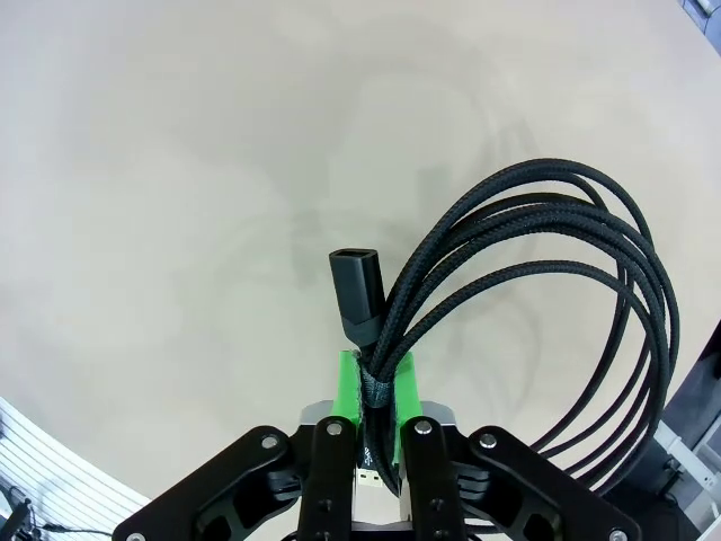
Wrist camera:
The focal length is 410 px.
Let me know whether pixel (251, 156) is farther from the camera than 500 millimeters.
nope

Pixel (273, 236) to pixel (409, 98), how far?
11.4 centimeters

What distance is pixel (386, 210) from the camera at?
23.6 centimeters

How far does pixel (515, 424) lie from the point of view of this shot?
28.6 centimeters

